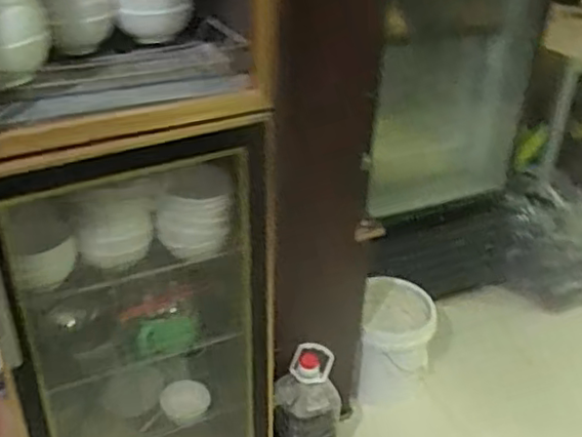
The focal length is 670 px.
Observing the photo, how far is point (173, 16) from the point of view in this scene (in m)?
1.218

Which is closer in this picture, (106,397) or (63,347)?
(63,347)

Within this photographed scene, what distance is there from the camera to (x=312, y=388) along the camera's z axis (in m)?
1.602

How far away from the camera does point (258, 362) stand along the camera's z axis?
158.8 cm

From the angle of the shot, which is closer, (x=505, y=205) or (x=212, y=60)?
(x=212, y=60)

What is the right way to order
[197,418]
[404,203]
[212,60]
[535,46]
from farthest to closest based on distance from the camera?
[535,46], [404,203], [197,418], [212,60]

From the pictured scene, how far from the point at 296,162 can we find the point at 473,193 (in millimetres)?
717

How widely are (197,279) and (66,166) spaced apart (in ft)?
1.381

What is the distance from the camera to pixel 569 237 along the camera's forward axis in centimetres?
225.3

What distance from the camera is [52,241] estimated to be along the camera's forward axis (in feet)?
3.933

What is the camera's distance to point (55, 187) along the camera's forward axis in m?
1.026

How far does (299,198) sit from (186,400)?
1.850 ft

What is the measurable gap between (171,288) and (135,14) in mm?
549

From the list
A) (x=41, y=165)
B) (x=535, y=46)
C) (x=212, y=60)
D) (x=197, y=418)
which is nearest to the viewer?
(x=41, y=165)

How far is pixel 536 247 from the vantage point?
2.299 m

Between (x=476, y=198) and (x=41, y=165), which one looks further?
(x=476, y=198)

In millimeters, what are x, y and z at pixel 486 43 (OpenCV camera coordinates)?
(691, -620, 2379)

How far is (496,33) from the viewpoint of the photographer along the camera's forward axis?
230.2cm

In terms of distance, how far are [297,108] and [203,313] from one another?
0.498 m

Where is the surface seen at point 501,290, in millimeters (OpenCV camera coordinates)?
(747, 256, 2422)

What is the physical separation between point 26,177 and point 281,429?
93.4 cm

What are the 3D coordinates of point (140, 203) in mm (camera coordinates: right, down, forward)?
(-260, -26, 1141)

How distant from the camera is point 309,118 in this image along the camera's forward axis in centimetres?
150.8
